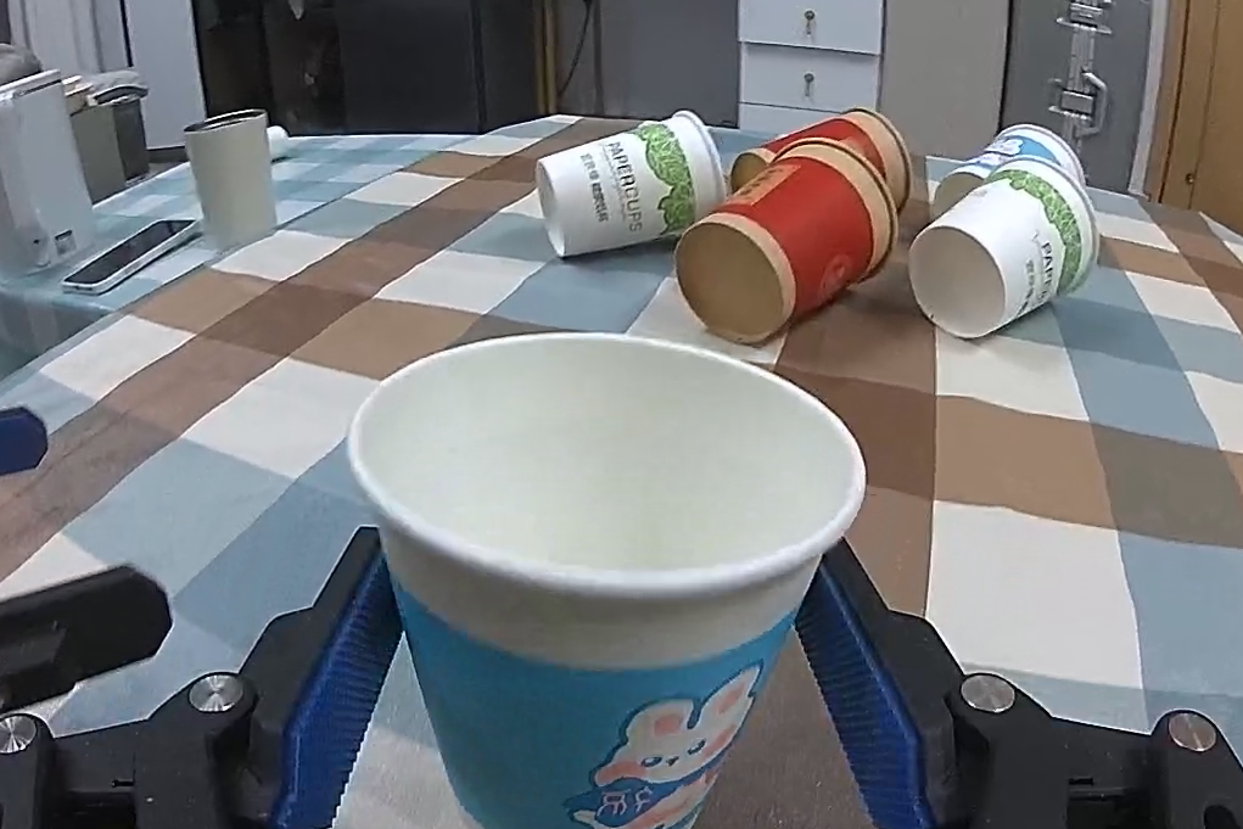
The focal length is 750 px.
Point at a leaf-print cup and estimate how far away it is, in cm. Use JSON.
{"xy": [649, 181], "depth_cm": 36.0}
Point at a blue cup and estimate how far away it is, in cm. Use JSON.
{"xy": [609, 522], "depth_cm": 13.1}
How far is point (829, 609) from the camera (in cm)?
9.8
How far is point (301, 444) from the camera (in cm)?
25.0
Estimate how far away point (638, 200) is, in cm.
36.3
